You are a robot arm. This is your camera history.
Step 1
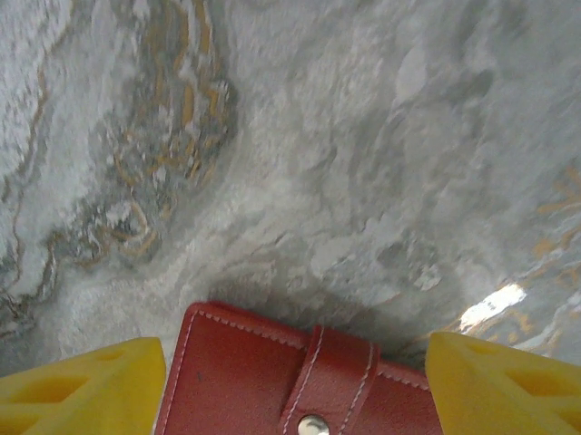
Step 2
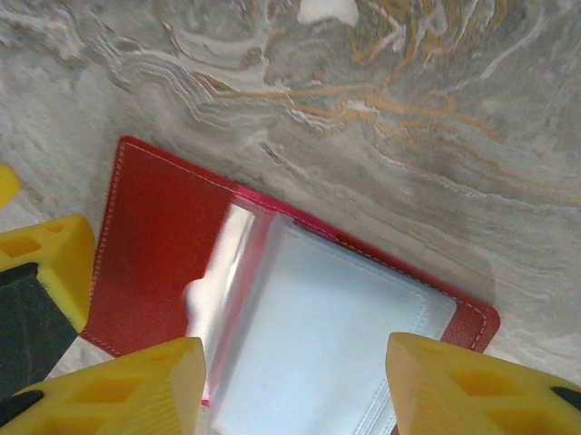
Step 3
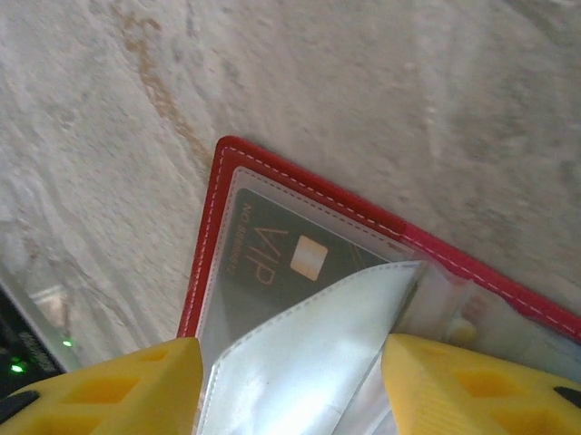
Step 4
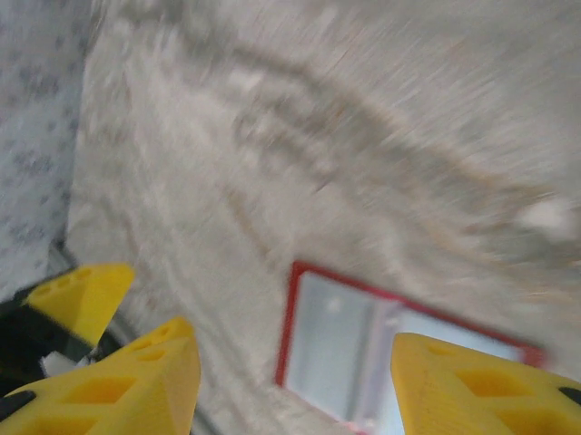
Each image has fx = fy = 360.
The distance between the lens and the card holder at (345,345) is 24.3 centimeters.
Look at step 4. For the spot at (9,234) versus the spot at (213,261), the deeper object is the spot at (9,234).
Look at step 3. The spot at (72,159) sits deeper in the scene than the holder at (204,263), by 4.0 centimeters.
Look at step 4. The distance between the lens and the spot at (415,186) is 20.6 centimeters.
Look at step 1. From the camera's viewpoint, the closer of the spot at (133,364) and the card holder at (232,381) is the spot at (133,364).
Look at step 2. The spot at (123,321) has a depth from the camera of 18.2 centimeters.
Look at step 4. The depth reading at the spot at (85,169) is 47.5 centimeters.
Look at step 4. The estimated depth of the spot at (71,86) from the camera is 50.4 centimeters.
